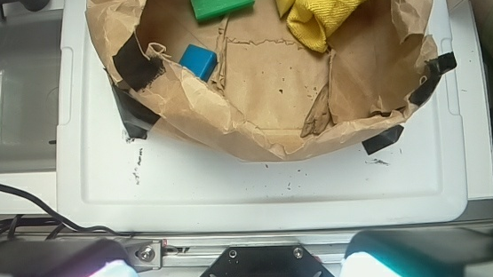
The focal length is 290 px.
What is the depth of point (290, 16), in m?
0.292
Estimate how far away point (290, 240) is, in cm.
28.4
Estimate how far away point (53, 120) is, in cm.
31.4
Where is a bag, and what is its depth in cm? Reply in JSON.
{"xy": [269, 84], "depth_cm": 30.1}
